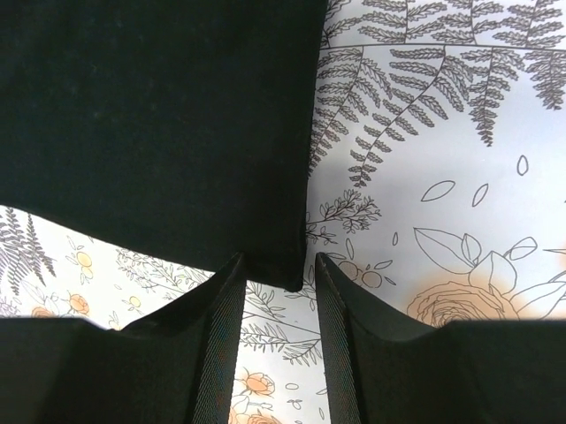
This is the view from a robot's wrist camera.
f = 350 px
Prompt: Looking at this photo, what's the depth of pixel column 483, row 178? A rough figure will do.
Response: 115 mm

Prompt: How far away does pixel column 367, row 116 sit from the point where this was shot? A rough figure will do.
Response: 122 mm

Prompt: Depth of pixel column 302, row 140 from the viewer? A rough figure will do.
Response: 129 mm

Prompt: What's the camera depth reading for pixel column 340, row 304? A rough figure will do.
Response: 90 mm

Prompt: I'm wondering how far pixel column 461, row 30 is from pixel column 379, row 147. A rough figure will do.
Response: 42 mm

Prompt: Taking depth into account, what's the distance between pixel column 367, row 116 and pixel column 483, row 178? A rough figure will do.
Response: 44 mm

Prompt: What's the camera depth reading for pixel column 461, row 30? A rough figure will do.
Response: 103 mm

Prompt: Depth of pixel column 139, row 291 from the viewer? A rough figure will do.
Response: 209 mm

